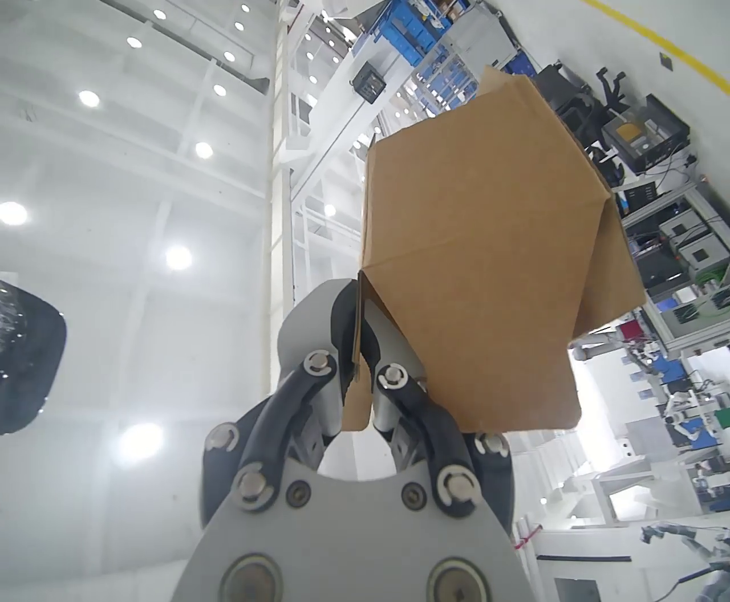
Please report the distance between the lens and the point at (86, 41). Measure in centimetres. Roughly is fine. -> 509 centimetres or so.
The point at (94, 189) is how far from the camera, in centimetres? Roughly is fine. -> Its depth is about 447 centimetres.
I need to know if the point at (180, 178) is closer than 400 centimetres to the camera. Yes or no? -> no
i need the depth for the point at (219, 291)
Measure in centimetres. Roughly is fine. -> About 540 centimetres from the camera.
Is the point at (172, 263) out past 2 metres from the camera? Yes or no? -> yes
